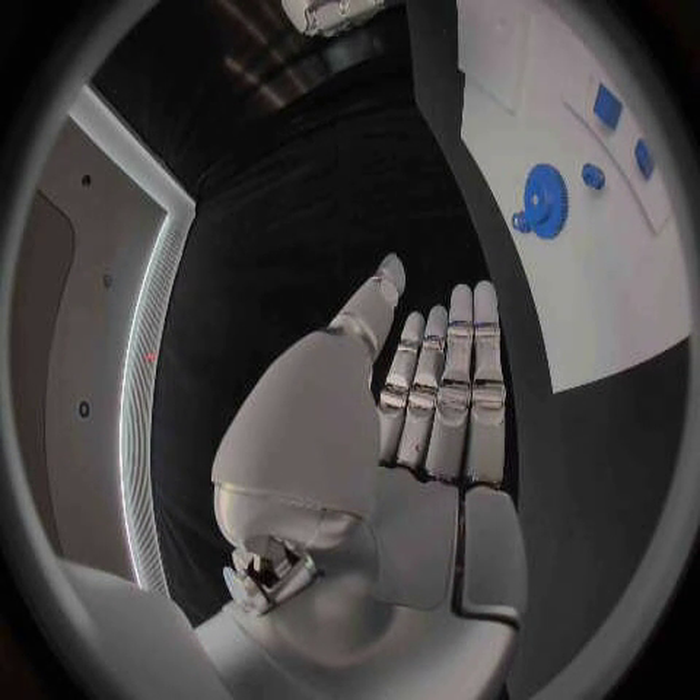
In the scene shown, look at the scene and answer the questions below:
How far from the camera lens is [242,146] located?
41.50 inches

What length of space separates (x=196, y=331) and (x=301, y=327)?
29.78 inches

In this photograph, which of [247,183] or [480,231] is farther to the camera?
[247,183]

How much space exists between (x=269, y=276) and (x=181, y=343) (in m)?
0.757

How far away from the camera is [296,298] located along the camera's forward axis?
81.7 cm

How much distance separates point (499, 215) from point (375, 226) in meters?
0.612

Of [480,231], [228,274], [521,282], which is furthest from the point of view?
[228,274]

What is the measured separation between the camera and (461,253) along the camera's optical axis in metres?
0.642

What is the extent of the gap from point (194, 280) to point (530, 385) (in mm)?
1647

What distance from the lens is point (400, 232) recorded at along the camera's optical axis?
744mm

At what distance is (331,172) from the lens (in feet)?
2.919

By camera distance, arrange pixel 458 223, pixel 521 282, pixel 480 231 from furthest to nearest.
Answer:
pixel 458 223, pixel 480 231, pixel 521 282

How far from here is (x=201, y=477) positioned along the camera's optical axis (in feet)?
2.606

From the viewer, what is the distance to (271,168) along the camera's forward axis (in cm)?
103.2

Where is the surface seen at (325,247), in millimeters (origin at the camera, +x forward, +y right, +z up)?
(822, -120, 368)

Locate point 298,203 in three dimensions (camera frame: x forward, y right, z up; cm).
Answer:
(91.1, -28.9, 62.4)

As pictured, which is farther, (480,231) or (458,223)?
(458,223)

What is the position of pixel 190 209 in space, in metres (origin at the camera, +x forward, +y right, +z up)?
(1.266, -1.479, 1.037)

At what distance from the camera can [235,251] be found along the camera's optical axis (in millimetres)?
987

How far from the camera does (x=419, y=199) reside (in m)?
0.746

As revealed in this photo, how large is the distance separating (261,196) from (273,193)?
96mm

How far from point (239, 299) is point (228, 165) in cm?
106.7
